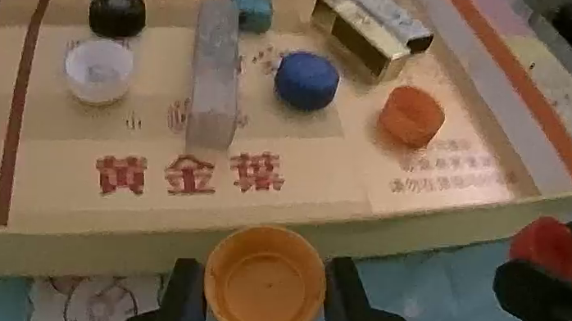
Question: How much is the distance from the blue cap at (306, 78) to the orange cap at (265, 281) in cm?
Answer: around 12.8 centimetres

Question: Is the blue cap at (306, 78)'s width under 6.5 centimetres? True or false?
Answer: true

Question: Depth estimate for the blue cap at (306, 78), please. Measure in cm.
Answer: around 23.3 centimetres

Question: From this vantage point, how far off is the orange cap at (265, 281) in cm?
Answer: around 12.4 centimetres

